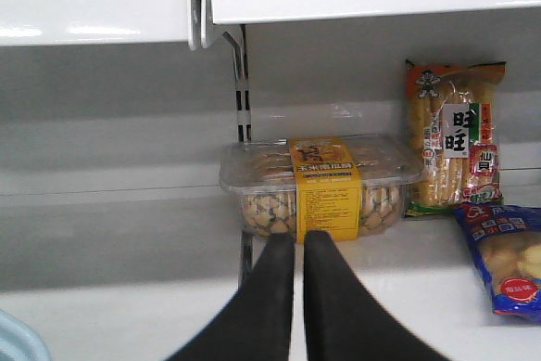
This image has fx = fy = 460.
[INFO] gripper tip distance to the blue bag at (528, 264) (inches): 16
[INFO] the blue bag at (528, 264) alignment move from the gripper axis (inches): right 9 and down 7
